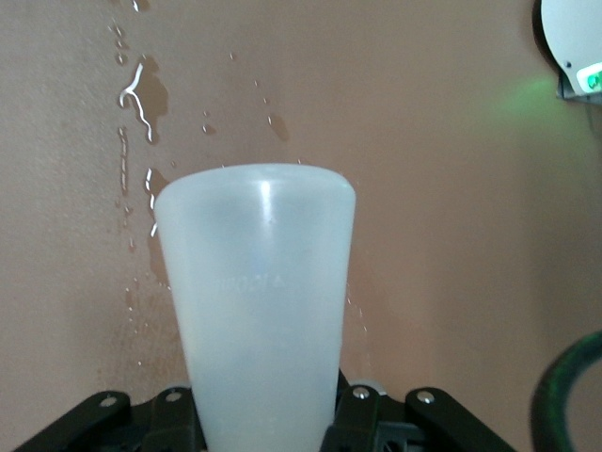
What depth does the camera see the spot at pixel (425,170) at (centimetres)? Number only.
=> 37.3
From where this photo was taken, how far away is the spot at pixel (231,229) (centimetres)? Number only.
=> 10.8
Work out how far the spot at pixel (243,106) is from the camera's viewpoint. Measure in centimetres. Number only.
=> 29.3
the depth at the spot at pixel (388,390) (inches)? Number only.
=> 13.2
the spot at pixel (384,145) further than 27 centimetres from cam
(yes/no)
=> Yes.
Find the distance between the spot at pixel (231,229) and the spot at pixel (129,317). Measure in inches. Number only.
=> 7.2
